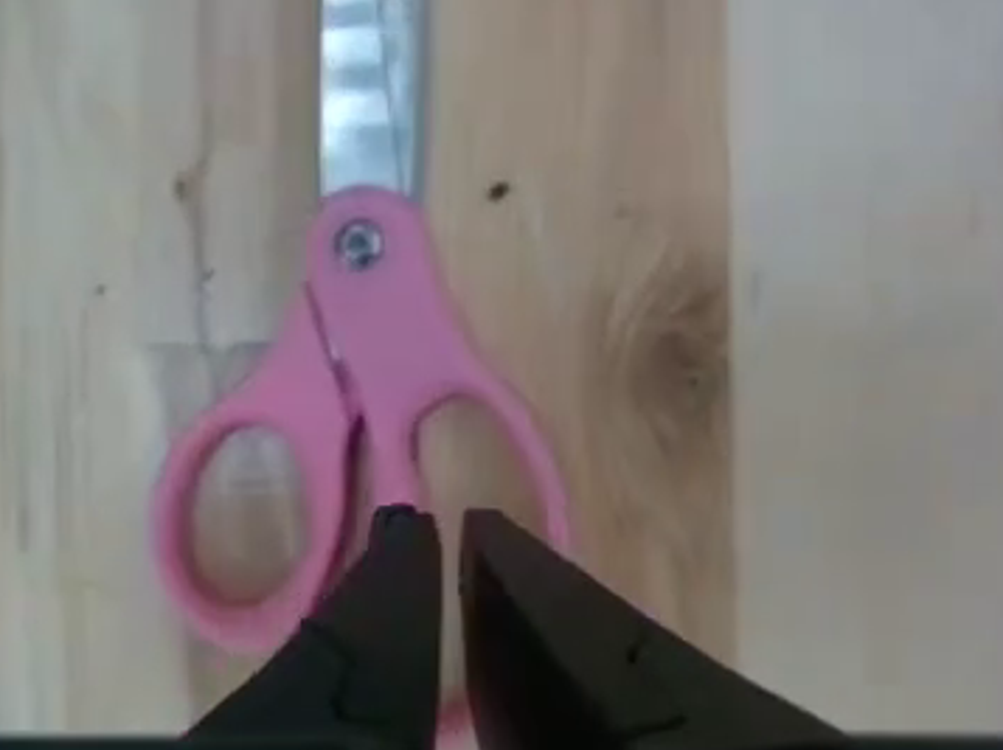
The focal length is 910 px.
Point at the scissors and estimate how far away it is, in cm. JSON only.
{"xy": [372, 355], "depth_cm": 12.7}
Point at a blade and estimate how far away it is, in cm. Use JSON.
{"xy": [372, 63], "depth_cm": 13.2}
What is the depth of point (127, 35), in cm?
14.0
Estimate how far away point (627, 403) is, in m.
0.13
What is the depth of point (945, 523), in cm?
12.0
